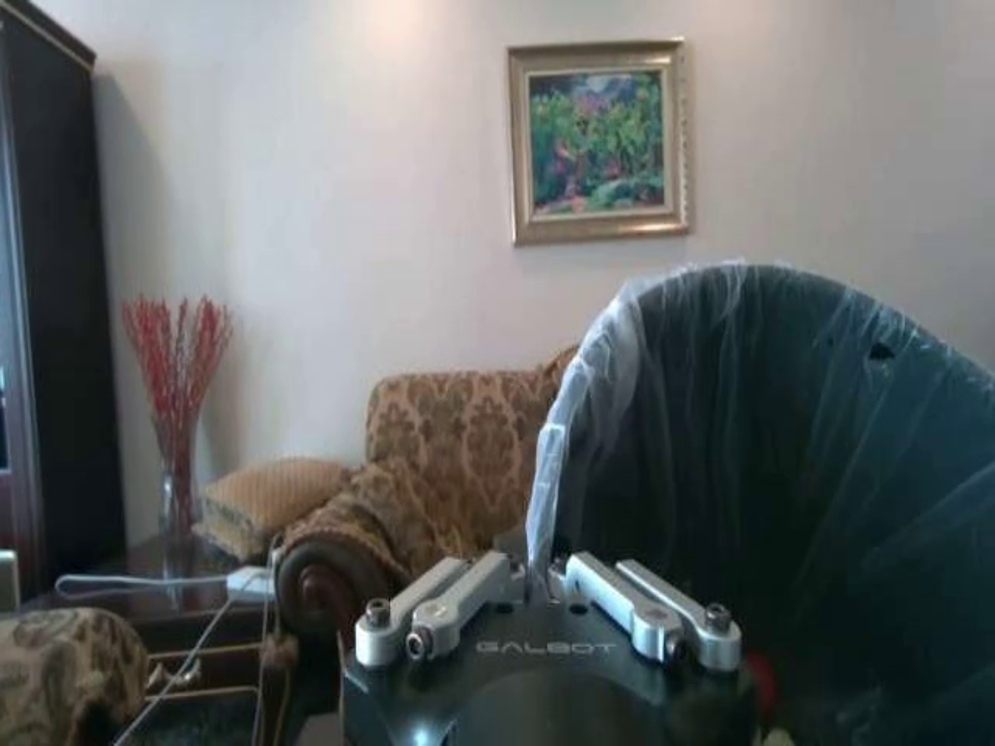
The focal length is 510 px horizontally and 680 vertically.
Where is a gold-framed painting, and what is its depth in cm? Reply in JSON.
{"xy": [599, 109], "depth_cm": 221.5}
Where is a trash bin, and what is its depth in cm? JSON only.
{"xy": [762, 435], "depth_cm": 25.2}
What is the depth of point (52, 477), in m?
1.869
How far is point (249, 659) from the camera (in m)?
1.417
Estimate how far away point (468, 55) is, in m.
2.217
